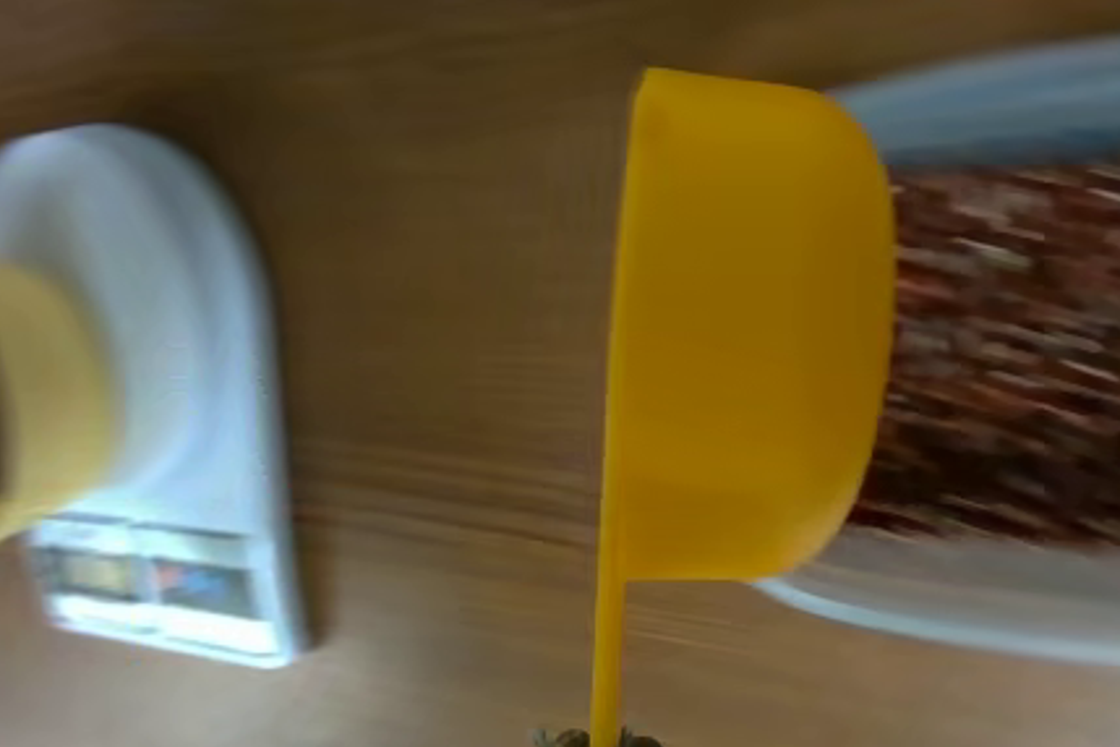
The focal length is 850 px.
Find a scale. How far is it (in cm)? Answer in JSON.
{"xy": [95, 293], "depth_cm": 31.8}
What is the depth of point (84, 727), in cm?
44.6
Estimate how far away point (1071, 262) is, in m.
0.191
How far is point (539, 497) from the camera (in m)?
0.307
